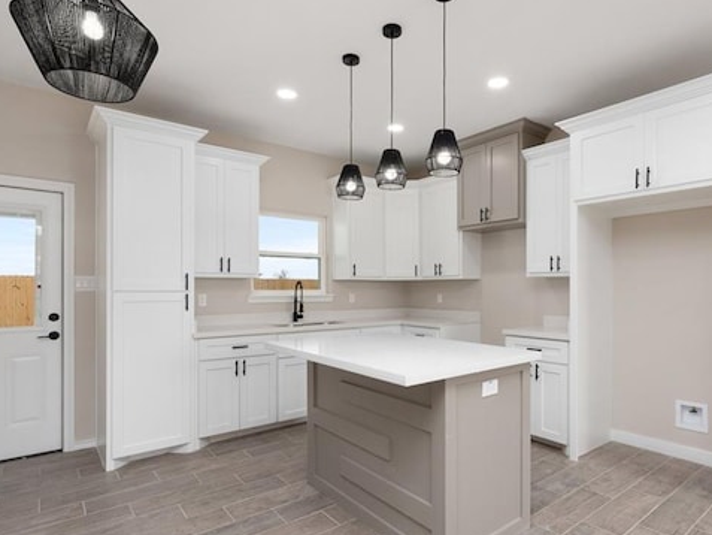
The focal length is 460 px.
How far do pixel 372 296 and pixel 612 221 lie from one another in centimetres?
287

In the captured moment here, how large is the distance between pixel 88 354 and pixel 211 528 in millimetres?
2111

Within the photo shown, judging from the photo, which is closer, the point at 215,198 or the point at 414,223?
the point at 215,198

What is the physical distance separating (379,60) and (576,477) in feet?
10.5

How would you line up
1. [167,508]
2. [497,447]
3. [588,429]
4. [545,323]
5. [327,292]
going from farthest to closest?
[327,292] > [545,323] > [588,429] > [167,508] > [497,447]

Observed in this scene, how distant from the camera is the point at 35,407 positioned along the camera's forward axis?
3.84m

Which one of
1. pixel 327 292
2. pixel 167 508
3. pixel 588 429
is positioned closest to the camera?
pixel 167 508

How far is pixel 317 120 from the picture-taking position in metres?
4.35

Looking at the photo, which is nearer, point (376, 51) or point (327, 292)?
point (376, 51)

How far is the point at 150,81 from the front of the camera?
367cm

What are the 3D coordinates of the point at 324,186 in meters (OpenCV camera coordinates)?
(-0.34, -0.93, 5.39)

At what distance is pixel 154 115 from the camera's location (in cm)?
432

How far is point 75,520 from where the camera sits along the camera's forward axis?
2753mm

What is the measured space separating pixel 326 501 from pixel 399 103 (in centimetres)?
309

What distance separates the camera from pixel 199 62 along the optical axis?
11.0ft

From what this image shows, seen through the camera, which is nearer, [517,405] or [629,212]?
[517,405]

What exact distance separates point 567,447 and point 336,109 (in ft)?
11.1

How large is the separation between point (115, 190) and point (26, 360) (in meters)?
1.55

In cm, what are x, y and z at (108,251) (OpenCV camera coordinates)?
(-178, -11, 354)

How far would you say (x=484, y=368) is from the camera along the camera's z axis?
81.7 inches

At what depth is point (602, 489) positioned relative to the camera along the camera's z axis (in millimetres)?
2829

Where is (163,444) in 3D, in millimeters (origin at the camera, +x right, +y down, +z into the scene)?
(-1486, 1385, 3702)

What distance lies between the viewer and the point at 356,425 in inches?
105
